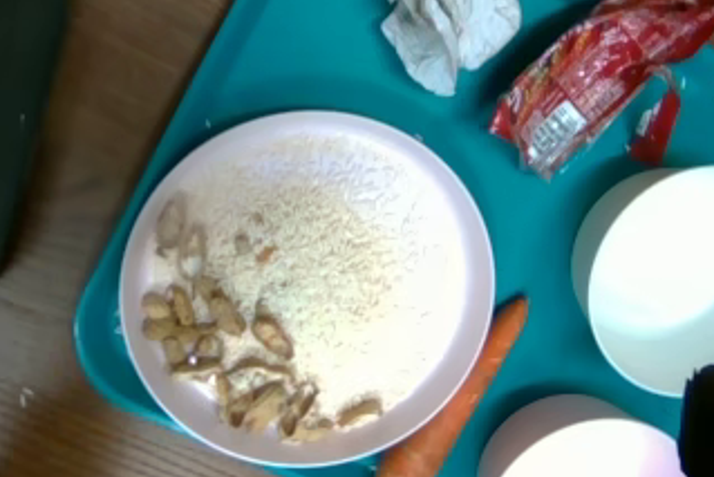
Drag the red wrapper horizontally toward the nearest side edge of the frame. Which of its sides is at the front, left or right?
right
Suppose a bug flipped the camera feed horizontally. Would the white tissue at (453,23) then show up to the left or right of the red wrapper?
right
